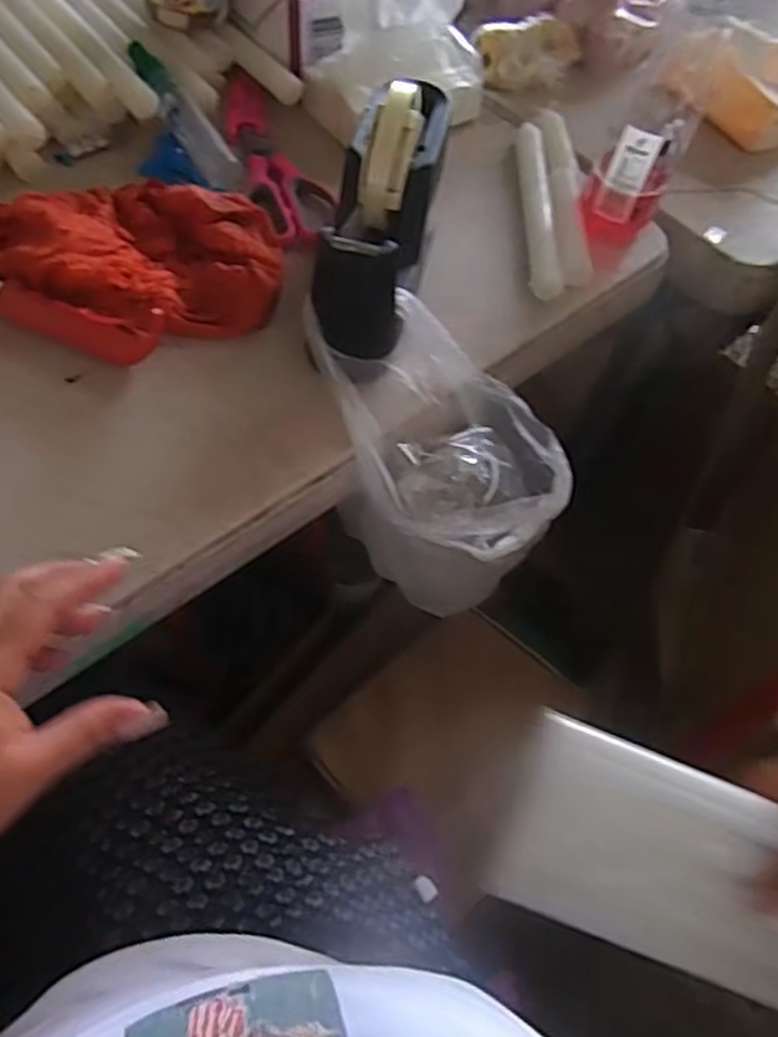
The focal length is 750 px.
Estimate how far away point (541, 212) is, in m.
0.570
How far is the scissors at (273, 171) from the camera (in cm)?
60.2
